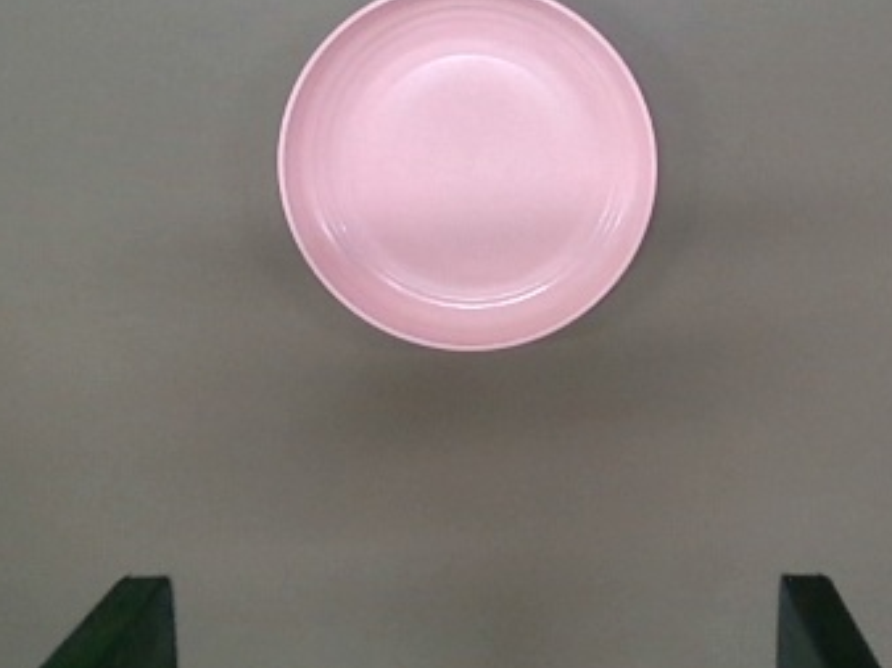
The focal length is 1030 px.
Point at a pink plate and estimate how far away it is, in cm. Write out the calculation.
Position in the image: (468, 159)
Endpoints: (283, 134), (653, 196)
Apparent span = sqrt((653 - 283)**2 + (196 - 134)**2) = 375 px
Real span ~ 19.7 cm
Distance = focal length * real span / apparent span = 1030 * 19.7 / 375 = 54.1 cm
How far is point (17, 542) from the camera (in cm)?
60.0
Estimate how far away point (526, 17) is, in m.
0.529
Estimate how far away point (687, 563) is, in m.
0.614
